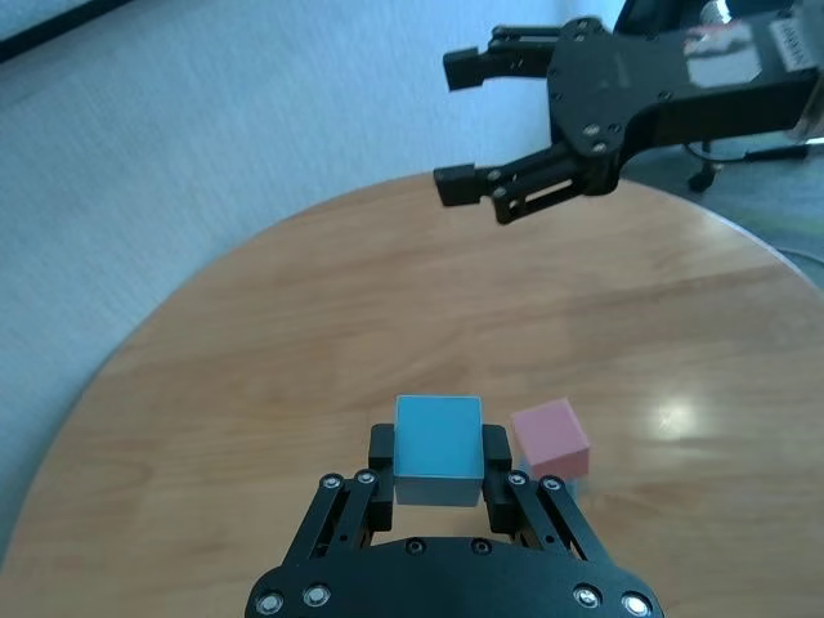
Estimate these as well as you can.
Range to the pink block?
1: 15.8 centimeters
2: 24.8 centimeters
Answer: 2: 24.8 centimeters
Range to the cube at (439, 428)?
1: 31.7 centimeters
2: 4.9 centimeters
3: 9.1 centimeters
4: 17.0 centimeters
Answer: 4: 17.0 centimeters
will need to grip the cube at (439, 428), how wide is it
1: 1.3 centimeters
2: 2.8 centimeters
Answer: 2: 2.8 centimeters
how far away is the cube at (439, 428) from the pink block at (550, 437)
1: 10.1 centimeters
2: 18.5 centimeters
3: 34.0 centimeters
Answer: 1: 10.1 centimeters
